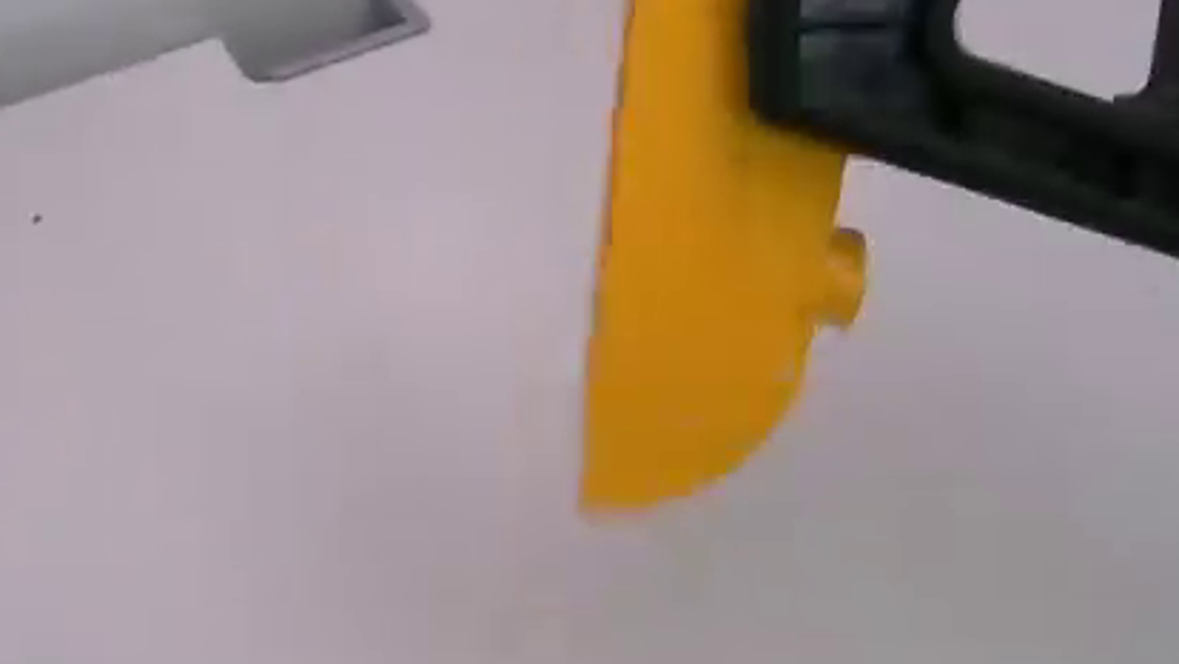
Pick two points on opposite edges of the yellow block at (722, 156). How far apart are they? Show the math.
Actual span ≈ 2.0 cm
Edges: (615, 145), (841, 170)
Apparent span = sqrt((841 - 615)^2 + (170 - 145)^2) = 227 px
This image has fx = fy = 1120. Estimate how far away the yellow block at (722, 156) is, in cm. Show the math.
Distance from the camera = focal length * actual span / apparent span = 1120 * 2.0 / 227 = 9.9 cm
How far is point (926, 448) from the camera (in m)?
0.29
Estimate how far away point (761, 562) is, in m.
0.27
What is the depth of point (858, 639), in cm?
26.1
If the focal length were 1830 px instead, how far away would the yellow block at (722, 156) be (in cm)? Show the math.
Distance from the camera = focal length * actual span / apparent span = 1830 * 2.0 / 227 = 16.1 cm
